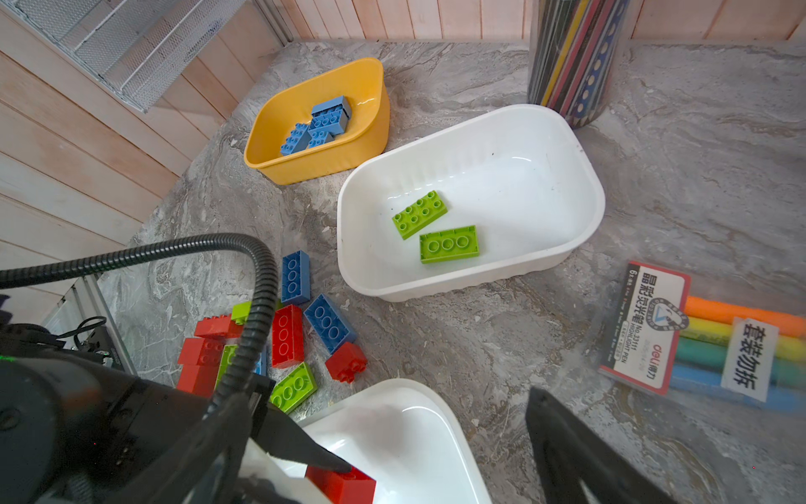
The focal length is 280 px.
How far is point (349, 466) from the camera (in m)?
0.21
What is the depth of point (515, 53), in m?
0.41
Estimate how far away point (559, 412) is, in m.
0.08
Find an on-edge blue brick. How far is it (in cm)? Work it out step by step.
Pixel: (334, 329)
Opposite edges: (316, 332), (341, 315)
Size in the image = √((341 - 316)² + (332 - 315)²) = 30 px
Real size ≈ 3.6 cm
Distance from the camera = focal length · real size / size in the image = 280 · 3.6 / 30 = 33.6 cm
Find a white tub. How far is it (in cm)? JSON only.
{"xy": [508, 169], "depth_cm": 33.4}
